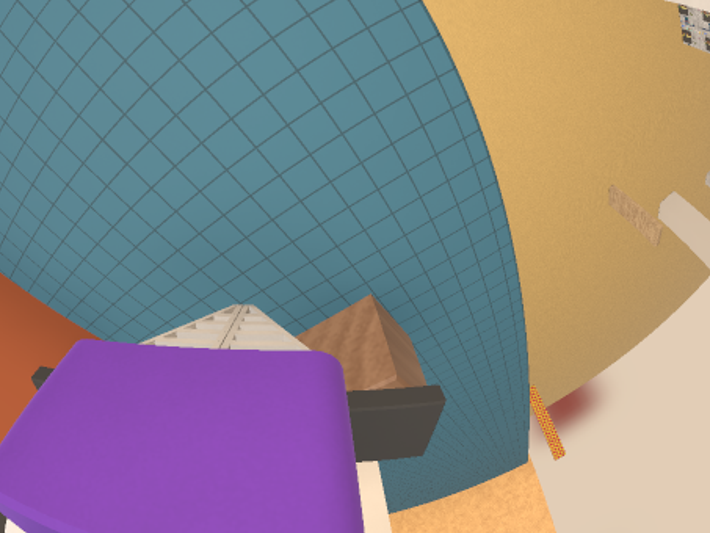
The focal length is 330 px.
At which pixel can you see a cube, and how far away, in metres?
(367, 347), 0.116 metres

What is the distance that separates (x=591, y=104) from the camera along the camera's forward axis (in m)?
1.034

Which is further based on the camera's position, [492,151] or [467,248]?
[492,151]

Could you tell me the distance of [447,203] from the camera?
0.112 meters

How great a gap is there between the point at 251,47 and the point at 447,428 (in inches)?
12.11

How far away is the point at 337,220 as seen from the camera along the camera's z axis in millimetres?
108

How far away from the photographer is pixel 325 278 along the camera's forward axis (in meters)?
0.123

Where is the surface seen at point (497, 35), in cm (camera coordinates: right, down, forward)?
(49.2, -73.0, 82.5)

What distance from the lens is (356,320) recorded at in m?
0.127

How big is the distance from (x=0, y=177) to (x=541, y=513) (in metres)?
0.976

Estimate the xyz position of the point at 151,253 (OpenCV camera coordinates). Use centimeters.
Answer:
(-7.0, -0.5, 9.9)

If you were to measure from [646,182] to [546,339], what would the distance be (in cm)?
130.2

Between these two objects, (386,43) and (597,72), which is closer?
(386,43)

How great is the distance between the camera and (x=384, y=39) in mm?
74

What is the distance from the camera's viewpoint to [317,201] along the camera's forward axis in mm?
101

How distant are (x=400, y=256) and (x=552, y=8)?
1.300m

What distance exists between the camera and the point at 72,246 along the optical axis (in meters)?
0.088
